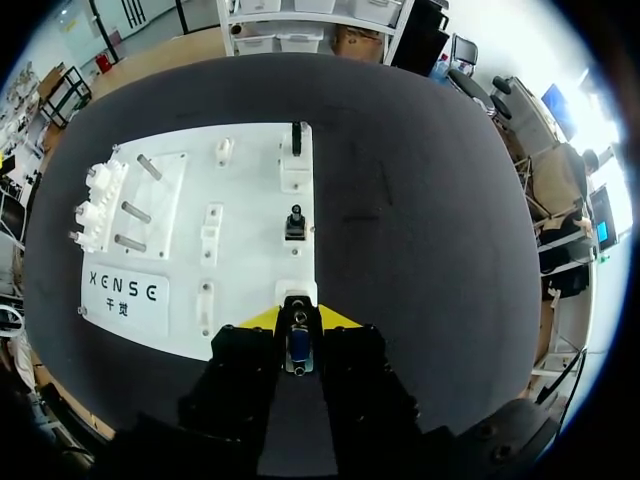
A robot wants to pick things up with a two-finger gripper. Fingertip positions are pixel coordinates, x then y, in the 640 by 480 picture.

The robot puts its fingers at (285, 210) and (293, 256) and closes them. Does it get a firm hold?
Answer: Yes

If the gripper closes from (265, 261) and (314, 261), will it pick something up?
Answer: No

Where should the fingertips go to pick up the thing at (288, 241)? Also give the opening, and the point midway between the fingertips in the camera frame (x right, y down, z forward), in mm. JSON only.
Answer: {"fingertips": [[272, 231], [319, 231]], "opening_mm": 40, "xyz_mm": [-11, -2, 180]}

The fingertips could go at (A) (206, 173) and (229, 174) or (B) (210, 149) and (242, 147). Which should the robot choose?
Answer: B

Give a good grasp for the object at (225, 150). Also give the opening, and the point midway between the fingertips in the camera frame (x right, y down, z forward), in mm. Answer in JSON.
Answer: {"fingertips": [[211, 150], [240, 154]], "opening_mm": 36, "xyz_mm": [-88, -86, 202]}

